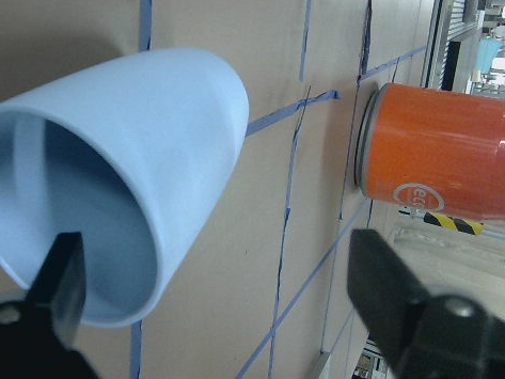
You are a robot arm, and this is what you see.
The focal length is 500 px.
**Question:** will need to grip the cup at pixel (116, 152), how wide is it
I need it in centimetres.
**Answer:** About 7.6 cm across.

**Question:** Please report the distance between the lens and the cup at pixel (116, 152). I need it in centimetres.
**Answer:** I'd say 13.5 cm.

